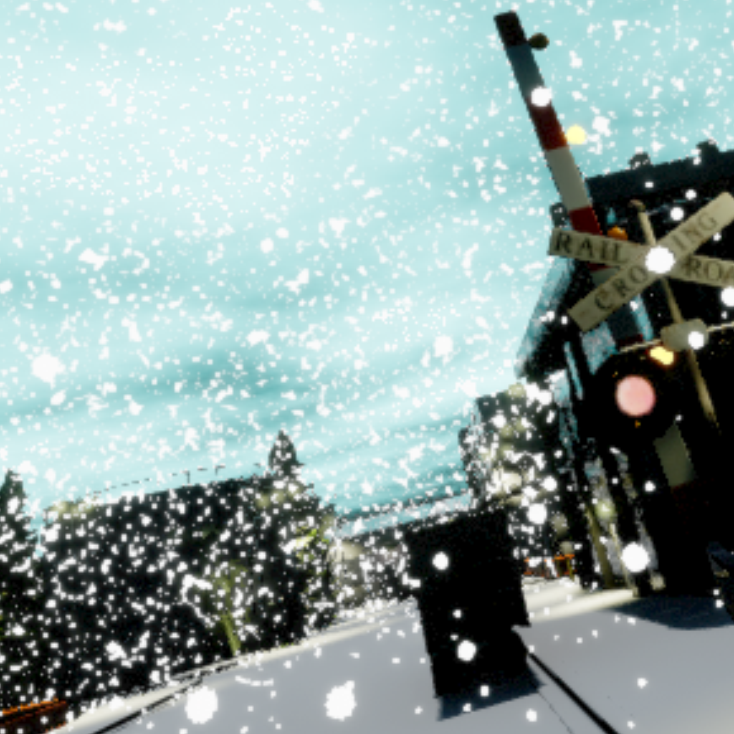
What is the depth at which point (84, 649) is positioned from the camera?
208ft

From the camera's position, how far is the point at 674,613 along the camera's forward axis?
21.6 meters

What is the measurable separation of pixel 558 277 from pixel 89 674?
50.9m

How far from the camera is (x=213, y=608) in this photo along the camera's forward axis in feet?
213

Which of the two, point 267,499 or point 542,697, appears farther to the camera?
point 267,499

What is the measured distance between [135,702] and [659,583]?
29332mm

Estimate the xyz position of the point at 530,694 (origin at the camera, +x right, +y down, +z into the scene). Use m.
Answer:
(3.61, 6.50, 18.13)

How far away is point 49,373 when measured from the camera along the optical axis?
11.3 feet

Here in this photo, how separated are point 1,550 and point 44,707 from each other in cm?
2751

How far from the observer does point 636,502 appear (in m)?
27.1

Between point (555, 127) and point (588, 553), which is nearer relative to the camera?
point (555, 127)

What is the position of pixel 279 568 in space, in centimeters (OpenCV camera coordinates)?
(-580, 1461, 6977)

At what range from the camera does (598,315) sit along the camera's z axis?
6823 millimetres

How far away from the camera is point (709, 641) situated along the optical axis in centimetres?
1629

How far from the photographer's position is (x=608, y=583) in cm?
3359

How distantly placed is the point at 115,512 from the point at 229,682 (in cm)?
2316

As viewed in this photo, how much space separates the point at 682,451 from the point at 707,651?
1043 cm

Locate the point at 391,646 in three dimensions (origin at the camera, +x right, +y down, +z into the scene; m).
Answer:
(1.66, 11.96, 40.16)

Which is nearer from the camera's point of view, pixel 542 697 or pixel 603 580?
pixel 542 697

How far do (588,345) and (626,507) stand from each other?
5.60 m

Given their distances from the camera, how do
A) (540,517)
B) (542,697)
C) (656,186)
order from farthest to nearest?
(656,186), (542,697), (540,517)

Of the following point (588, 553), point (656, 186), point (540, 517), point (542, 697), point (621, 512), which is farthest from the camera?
point (588, 553)

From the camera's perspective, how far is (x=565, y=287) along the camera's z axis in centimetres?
2244
